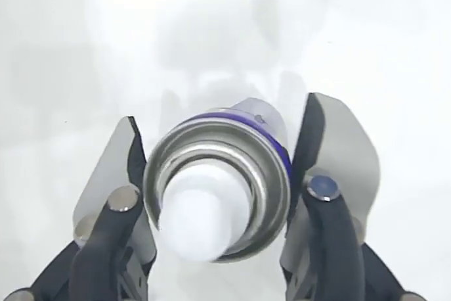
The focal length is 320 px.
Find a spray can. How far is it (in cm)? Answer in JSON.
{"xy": [217, 175], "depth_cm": 8.2}
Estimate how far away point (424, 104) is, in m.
0.167
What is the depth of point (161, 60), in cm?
18.7
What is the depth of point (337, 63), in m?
0.171
